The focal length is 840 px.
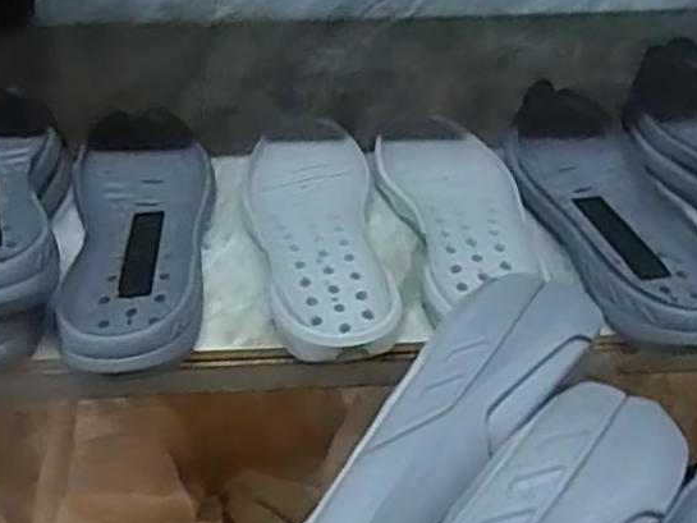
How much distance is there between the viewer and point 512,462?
22.9 centimetres

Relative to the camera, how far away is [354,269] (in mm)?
598

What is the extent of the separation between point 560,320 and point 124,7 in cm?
88.3

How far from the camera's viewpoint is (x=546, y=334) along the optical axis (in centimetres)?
26.6

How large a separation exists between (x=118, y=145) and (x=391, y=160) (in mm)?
242

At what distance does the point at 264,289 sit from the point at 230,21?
523 millimetres

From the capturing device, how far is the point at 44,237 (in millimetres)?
538

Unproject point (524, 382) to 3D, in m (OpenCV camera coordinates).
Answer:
(0.053, 0.036, 0.253)

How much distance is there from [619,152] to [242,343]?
38.2 cm

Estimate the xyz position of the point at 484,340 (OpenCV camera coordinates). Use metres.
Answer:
(0.042, 0.025, 0.262)

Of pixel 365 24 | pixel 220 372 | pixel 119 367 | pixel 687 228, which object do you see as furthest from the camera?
pixel 365 24

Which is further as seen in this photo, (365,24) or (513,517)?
(365,24)

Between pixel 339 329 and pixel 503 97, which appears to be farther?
pixel 503 97

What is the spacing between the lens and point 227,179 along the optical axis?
2.355 feet

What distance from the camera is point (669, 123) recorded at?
73.8 centimetres

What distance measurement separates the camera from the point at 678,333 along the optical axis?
544 millimetres

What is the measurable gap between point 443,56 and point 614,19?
0.237 meters

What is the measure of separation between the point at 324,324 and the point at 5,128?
0.367 meters

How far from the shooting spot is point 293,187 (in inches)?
27.24

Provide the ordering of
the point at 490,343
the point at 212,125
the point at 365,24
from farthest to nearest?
the point at 365,24 → the point at 212,125 → the point at 490,343

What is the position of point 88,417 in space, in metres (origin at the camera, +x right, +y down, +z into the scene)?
(-0.299, 0.180, 0.959)

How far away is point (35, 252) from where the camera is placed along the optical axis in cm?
52.1

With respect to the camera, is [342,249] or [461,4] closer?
[342,249]
